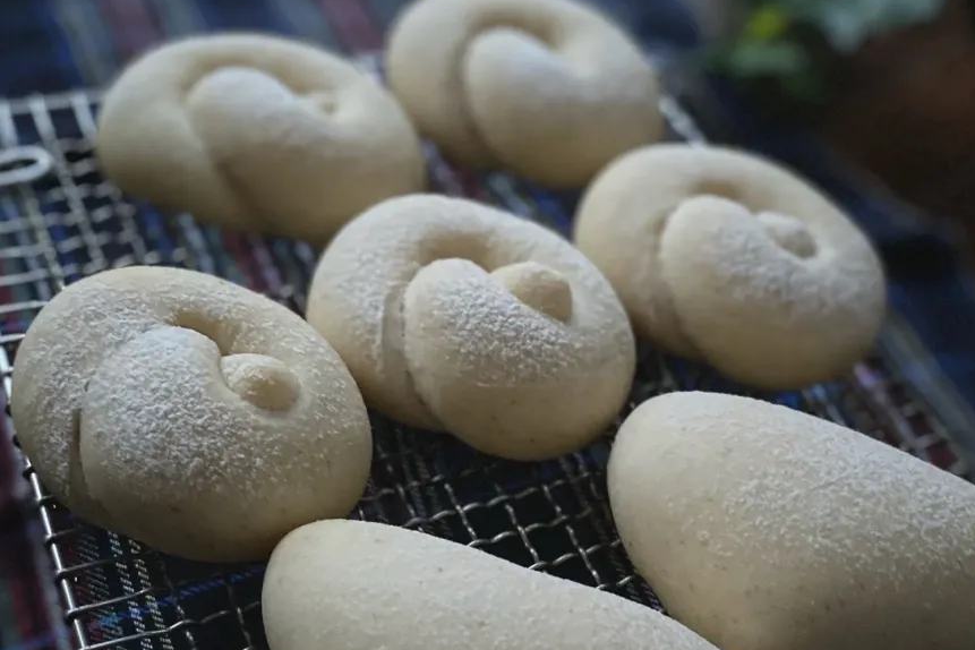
Q: Would you say the swirl-shaped bread roll at x=188, y=412 is wider than 4 cm? (Y/N)
A: Y
Q: Distance of the swirl-shaped bread roll at x=188, y=412 from the lens (centimeters)? Number only.
A: 36.9
